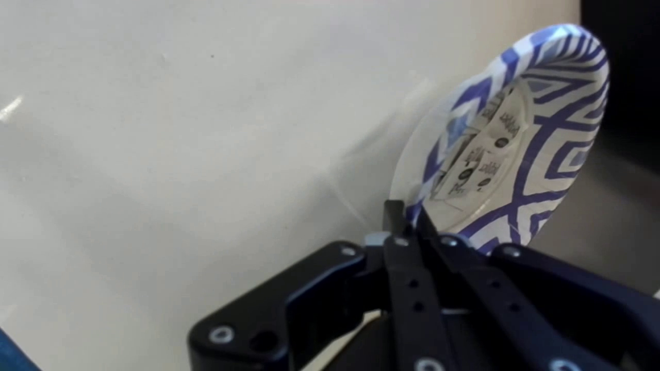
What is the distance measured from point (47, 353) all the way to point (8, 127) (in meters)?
0.15

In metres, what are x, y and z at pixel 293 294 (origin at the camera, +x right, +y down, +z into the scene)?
(-0.010, 0.028, 0.099)

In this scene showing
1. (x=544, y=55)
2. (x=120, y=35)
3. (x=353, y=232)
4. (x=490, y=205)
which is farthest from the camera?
(x=353, y=232)

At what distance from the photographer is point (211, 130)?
204 millimetres

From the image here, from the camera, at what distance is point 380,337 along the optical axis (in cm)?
8.7

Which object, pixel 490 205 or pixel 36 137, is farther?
pixel 490 205

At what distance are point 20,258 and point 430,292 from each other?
0.21 m

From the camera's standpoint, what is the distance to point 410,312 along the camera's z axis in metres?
0.09

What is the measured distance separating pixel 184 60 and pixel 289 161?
8.4cm

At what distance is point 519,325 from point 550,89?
13.6 cm

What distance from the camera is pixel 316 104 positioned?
0.23 metres

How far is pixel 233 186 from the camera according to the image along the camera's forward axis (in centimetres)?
22.9

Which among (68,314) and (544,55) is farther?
(68,314)

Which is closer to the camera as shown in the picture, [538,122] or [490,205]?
[538,122]

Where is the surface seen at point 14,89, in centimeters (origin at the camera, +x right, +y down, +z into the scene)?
(-13.3, -4.1, 15.8)

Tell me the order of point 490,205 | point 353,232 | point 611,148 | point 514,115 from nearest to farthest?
point 514,115 → point 490,205 → point 353,232 → point 611,148

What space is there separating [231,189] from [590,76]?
0.19 meters

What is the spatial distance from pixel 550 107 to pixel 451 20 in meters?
0.09

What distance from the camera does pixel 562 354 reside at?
2.84 inches

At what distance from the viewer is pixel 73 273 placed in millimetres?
212

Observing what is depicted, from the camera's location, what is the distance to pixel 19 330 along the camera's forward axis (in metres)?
0.21

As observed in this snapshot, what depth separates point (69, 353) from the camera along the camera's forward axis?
23.8 centimetres

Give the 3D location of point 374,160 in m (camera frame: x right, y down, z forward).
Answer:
(0.029, -0.018, 0.264)
